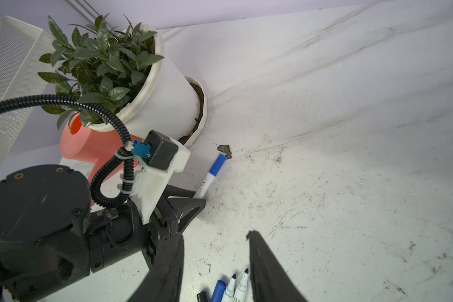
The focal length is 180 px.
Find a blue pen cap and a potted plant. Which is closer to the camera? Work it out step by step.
Blue pen cap: pixel (219, 163), depth ~ 28.9 cm
Potted plant: pixel (116, 70), depth ~ 20.9 cm
Comparison: 20.9 < 28.9
Closer: potted plant
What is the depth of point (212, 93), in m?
0.354
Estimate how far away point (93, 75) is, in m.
0.218
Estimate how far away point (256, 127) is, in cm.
29.4
